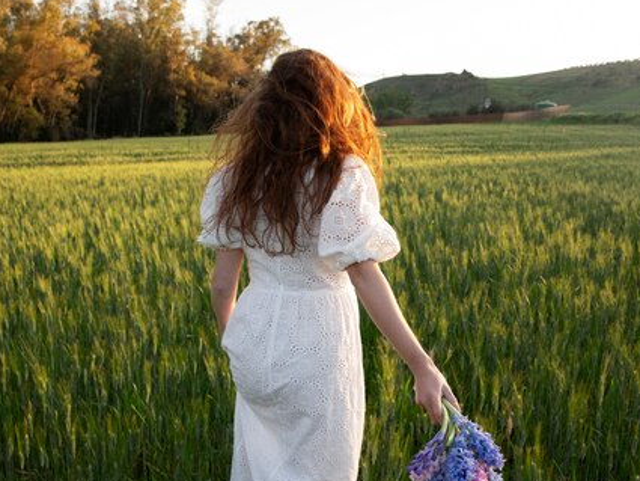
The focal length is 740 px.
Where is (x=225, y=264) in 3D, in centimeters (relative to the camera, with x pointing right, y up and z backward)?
(-24, -6, -182)

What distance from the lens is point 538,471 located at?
5.62ft

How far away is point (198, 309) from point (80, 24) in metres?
53.5

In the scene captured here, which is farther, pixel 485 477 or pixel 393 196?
pixel 393 196

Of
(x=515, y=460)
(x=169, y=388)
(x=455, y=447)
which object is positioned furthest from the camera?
(x=169, y=388)

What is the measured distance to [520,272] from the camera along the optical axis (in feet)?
13.0

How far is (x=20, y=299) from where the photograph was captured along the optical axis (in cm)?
344

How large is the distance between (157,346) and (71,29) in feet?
160

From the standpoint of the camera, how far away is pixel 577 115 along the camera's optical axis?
45224mm

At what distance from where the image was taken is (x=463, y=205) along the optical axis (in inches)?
262

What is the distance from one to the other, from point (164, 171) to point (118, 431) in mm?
11087

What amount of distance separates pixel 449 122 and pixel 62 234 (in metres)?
54.0

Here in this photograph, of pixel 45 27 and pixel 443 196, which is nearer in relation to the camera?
pixel 443 196

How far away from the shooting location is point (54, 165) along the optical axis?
623 inches

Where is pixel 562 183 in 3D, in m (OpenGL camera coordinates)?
(2.95, 0.70, -9.11)

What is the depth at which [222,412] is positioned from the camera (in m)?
2.33

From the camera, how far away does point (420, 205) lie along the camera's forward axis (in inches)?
265

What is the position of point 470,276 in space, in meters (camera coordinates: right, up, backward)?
(0.77, -0.19, -3.82)

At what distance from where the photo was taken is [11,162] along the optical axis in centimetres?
1743

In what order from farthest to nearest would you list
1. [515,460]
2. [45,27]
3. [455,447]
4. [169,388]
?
[45,27], [169,388], [515,460], [455,447]

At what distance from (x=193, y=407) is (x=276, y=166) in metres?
0.96

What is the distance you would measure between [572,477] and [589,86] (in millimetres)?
79095

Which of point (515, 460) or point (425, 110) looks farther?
point (425, 110)
